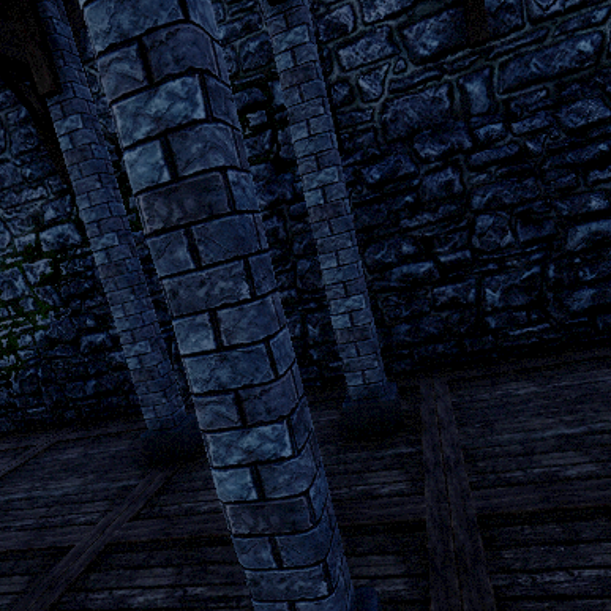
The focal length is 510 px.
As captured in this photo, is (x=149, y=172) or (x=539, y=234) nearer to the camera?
(x=149, y=172)

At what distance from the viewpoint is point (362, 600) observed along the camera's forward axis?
90.1 inches

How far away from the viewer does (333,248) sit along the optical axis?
197 inches

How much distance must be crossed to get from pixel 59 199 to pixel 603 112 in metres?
7.78

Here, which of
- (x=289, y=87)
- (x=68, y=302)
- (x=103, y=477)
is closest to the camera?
(x=289, y=87)

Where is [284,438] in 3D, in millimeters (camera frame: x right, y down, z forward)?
(-80, 504, 1854)

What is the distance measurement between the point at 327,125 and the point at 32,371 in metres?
7.18

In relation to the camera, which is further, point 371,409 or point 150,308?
point 150,308

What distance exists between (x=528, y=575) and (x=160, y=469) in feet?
13.0

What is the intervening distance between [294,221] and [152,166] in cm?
549

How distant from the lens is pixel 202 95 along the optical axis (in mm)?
1732

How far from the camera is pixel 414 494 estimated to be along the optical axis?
386cm

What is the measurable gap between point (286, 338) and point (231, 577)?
2186mm

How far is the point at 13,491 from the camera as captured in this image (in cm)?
589

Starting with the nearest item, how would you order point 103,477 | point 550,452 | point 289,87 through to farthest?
point 550,452, point 289,87, point 103,477

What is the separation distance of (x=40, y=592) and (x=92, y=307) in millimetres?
5637

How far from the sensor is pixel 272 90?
7419 mm

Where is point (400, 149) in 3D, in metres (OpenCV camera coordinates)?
(1.22, -2.02, 7.02)

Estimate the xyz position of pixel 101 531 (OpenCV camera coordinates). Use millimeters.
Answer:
(-1850, 2052, 4281)

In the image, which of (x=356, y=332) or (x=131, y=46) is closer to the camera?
(x=131, y=46)

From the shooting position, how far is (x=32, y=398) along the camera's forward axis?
8999 mm

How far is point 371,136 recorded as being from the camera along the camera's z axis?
7.16 meters

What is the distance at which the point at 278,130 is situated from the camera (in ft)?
24.6
